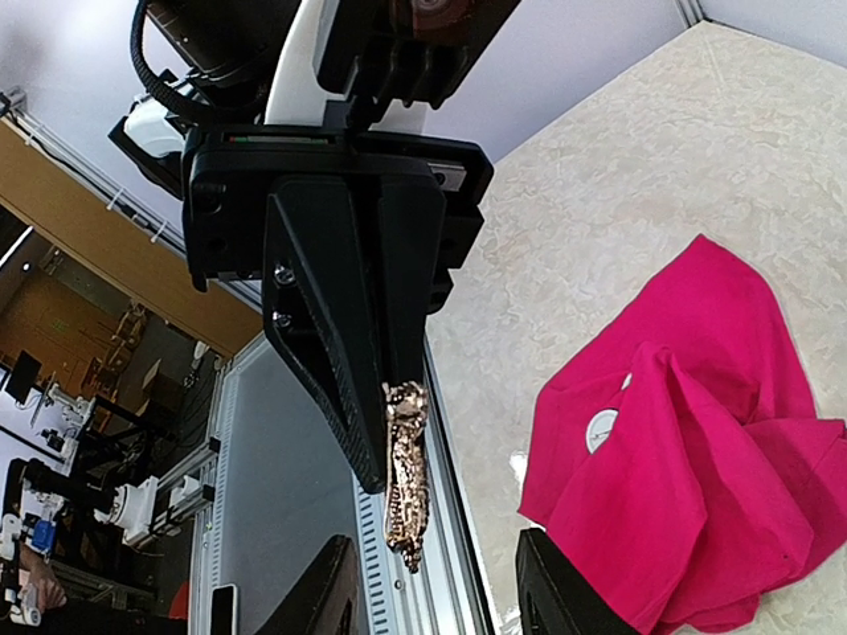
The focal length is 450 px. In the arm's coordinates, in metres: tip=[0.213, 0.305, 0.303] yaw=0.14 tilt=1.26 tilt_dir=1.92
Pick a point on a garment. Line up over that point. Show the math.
Garment: pixel (712, 357)
Where the gripper would land: (627, 602)
Error right in the image ≈ 0.114 m
Error up in the image ≈ 0.178 m
Image right, in the arm's axes = (cos(yaw), sin(yaw)) = (cos(0.14), sin(0.14)) = (0.990, 0.140)
Image up, in the arm's axes = (-sin(yaw), cos(yaw)) = (-0.140, 0.990)
Move = error right · image right + error up · image up = 0.114 · (0.990, 0.140) + 0.178 · (-0.140, 0.990) = (0.088, 0.192) m
Goal = tip + move = (0.213, 0.305) + (0.088, 0.192) = (0.301, 0.497) m
Distance to move = √(0.088² + 0.192²) = 0.211 m
Lined up already (within 0.02 m)? 0.211 ≥ 0.02, so no
